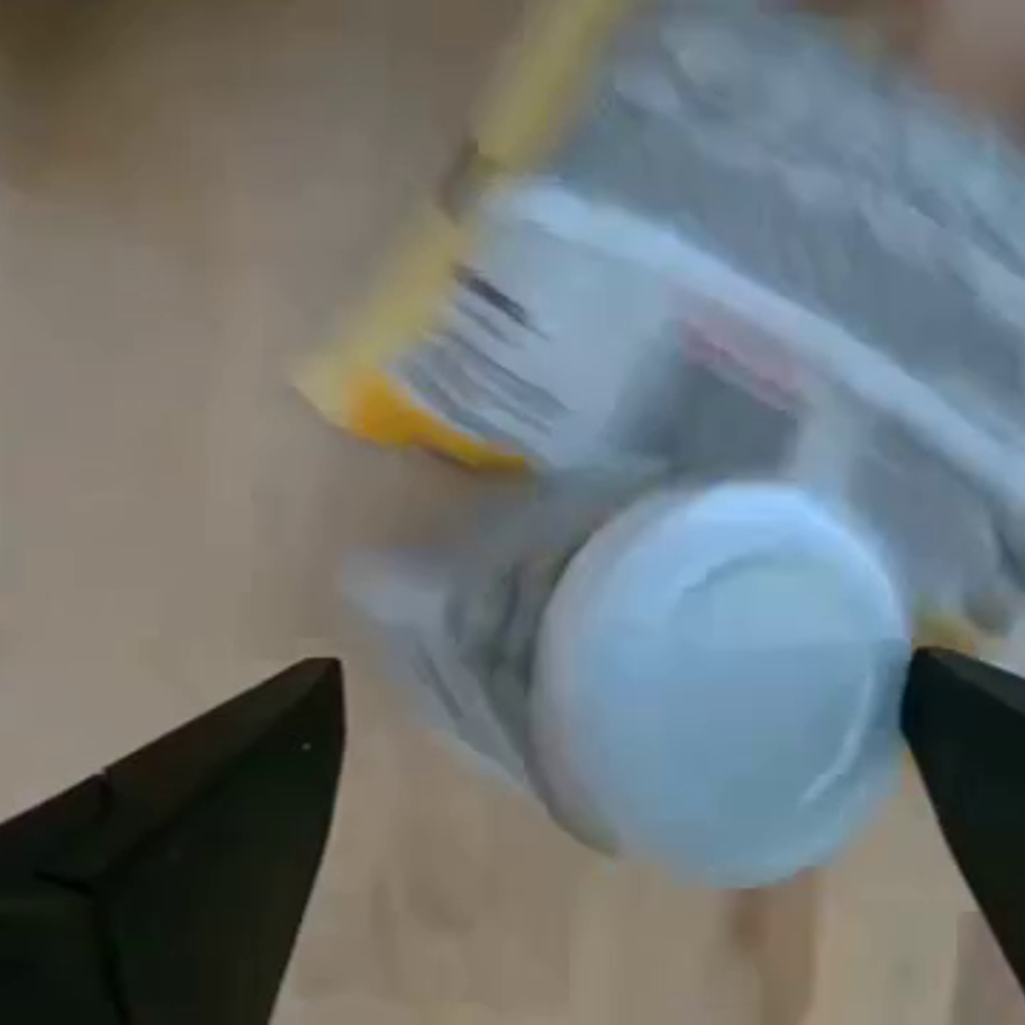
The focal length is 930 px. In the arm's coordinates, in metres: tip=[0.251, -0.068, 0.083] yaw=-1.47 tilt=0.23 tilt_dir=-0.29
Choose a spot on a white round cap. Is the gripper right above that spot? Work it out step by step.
White round cap: pixel (727, 679)
Where the gripper would land: (616, 682)
Offset right in the picture ≈ 0.011 m
Offset up in the picture ≈ 0.003 m
Picture right, in the arm's axes = (cos(yaw), sin(yaw)) = (cos(-1.47), sin(-1.47)) = (0.101, -0.995)
Picture up, in the arm's axes = (-sin(yaw), cos(yaw)) = (0.995, 0.101)
Move = offset right × picture right + offset up × picture up = 0.011 × (0.101, -0.995) + 0.003 × (0.995, 0.101) = (0.004, -0.011) m
New position = tip + move = (0.251, -0.068) + (0.004, -0.011) = (0.255, -0.079) m
Distance to move = √(0.004² + (-0.011)²) = 0.012 m
Lined up (within 0.02 m)? 0.012 < 0.02, so yes
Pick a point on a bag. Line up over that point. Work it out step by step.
Bag: pixel (952, 368)
Where the gripper would land: (616, 682)
Offset right in the picture ≈ 0.062 m
Offset up in the picture ≈ 0.038 m
Picture right, in the arm's axes = (cos(yaw), sin(yaw)) = (cos(-1.47), sin(-1.47)) = (0.101, -0.995)
Picture up, in the arm's axes = (-sin(yaw), cos(yaw)) = (0.995, 0.101)
Move = offset right × picture right + offset up × picture up = 0.062 × (0.101, -0.995) + 0.038 × (0.995, 0.101) = (0.044, -0.058) m
New position = tip + move = (0.251, -0.068) + (0.044, -0.058) = (0.295, -0.126) m
Distance to move = √(0.044² + (-0.058)²) = 0.073 m
Already lined up (within 0.02 m)? 0.073 ≥ 0.02, so no
